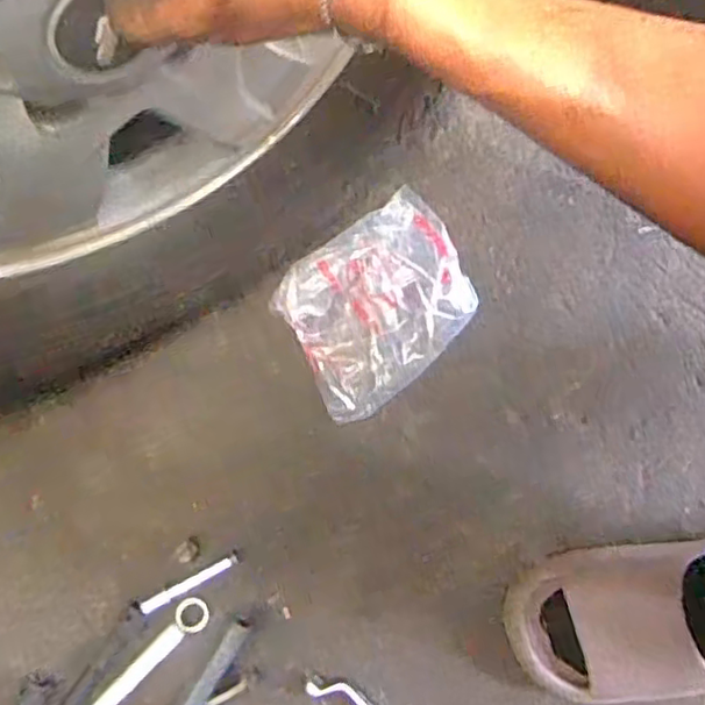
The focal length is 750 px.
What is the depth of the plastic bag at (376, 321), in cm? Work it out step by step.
Edges: (307, 362), (458, 254)
Physical size ≈ 17.1 cm
Size in pixels = √((458 - 307)² + (362 - 254)²) = 186 px
Depth = focal length × physical size / size in pixels = 750 × 17.1 / 186 = 69.0 cm
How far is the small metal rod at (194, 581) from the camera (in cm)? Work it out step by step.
Edges: (140, 613), (239, 559)
Physical size ≈ 9.8 cm
Size in pixels = √((239 - 140)² + (613 - 559)²) = 113 px
Depth = focal length × physical size / size in pixels = 750 × 9.8 / 113 = 65.0 cm
